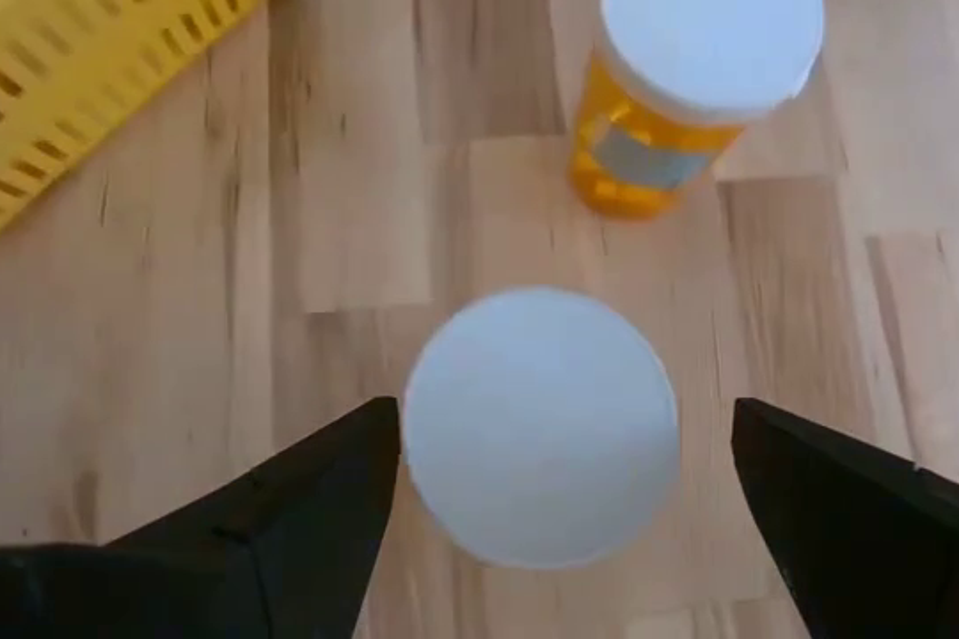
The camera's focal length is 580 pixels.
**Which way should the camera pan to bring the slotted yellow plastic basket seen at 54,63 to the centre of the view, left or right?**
Left

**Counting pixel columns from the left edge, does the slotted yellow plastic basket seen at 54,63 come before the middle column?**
Yes

